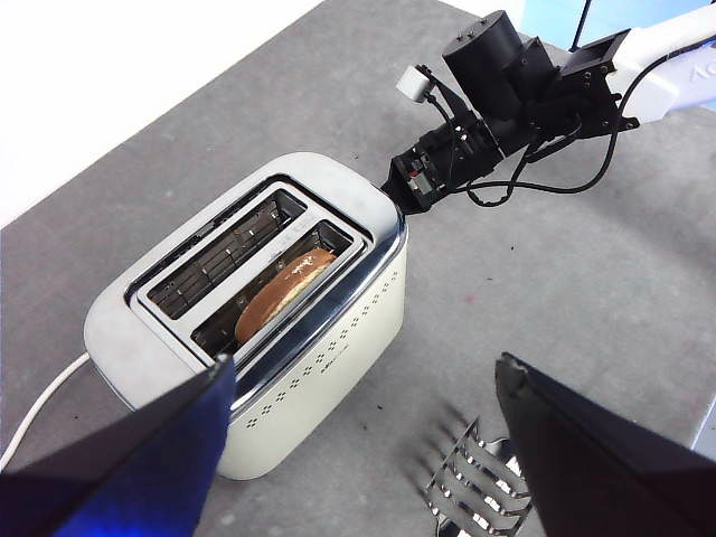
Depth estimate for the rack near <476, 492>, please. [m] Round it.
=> About 0.47 meters.
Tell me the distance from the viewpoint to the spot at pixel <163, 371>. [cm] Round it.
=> About 35 centimeters.
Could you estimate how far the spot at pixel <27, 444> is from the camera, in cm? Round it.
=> About 52 centimeters.
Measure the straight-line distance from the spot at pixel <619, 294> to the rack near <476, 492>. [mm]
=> About 274 millimeters.
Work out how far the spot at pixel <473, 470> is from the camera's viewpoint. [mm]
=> About 480 millimeters.
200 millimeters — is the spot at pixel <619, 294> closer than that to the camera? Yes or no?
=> No.
